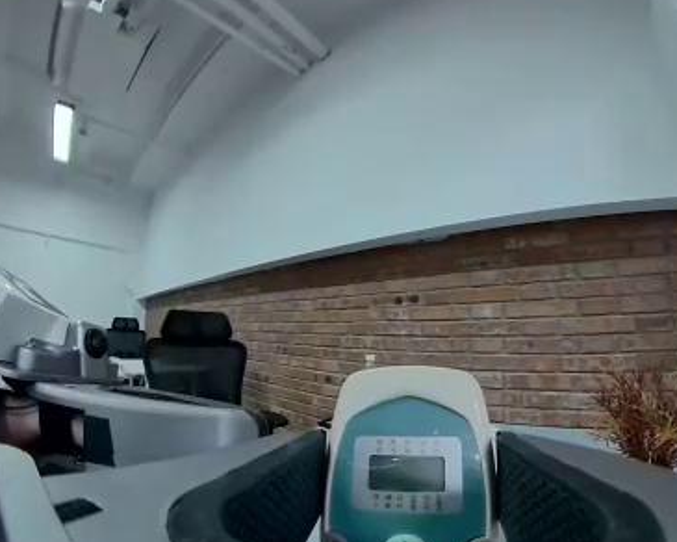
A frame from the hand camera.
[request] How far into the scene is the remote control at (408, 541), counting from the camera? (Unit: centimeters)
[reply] about 6 centimeters
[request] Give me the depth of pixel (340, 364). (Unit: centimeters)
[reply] about 126 centimeters
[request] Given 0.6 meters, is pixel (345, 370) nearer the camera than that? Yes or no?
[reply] no
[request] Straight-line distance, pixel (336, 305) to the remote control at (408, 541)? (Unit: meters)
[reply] about 1.28 meters
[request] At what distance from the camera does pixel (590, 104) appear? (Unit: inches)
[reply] about 24 inches
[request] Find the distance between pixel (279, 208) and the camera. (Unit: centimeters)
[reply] about 160 centimeters
